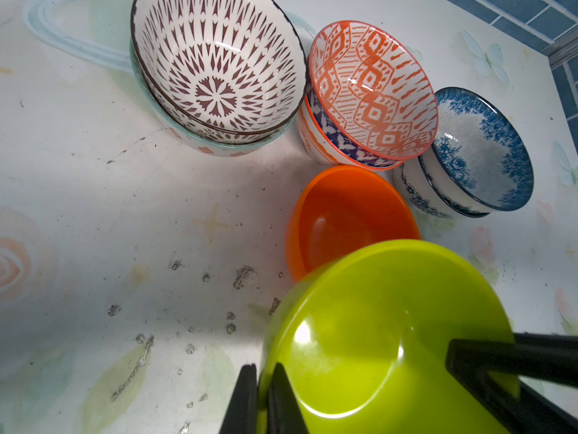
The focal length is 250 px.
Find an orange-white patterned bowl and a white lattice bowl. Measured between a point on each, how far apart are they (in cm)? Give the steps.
Orange-white patterned bowl: at (369, 80), depth ≈ 23.6 cm
White lattice bowl: at (216, 42), depth ≈ 20.1 cm
Difference across the image ≈ 13.7 cm
Depth difference = 23.6 − 20.1 = 3.5 cm
Straight-line distance = √(difference across the image² + depth difference²) = √(13.7² + 3.5²) = 14.1 cm
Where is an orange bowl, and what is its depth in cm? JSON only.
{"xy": [344, 211], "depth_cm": 22.3}
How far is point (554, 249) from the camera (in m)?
0.374
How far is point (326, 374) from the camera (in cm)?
12.2
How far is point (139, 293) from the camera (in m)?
0.176
